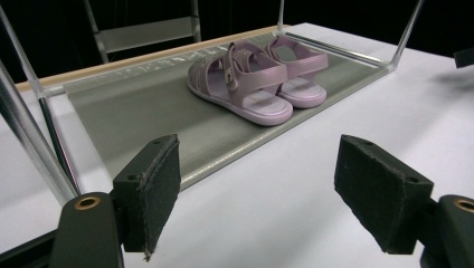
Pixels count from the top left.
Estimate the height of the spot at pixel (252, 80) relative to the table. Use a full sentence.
Relative to the table, the height of the spot at pixel (252, 80) is 5.3 centimetres.

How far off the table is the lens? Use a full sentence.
The lens's height over the table is 16.4 centimetres.

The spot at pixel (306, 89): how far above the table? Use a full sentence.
The spot at pixel (306, 89) is 2.1 centimetres above the table.

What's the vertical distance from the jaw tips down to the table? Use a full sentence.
To bring its tips level with the table, the hand must descend 8.9 centimetres.

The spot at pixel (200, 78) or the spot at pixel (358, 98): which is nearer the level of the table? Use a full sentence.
The one that's lower is the spot at pixel (358, 98).

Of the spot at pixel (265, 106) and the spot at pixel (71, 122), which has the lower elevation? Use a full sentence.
The one that's lower is the spot at pixel (71, 122).

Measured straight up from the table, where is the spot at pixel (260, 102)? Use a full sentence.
Measured up from the table, the spot at pixel (260, 102) is at 2.1 centimetres.

